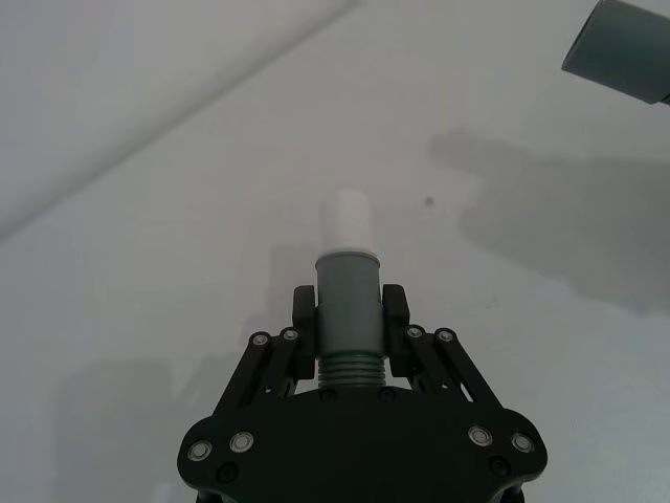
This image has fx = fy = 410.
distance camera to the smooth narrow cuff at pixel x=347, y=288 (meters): 0.15
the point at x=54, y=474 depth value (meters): 0.16
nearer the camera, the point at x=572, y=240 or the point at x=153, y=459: point at x=153, y=459
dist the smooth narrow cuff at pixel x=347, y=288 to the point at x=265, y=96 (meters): 0.14
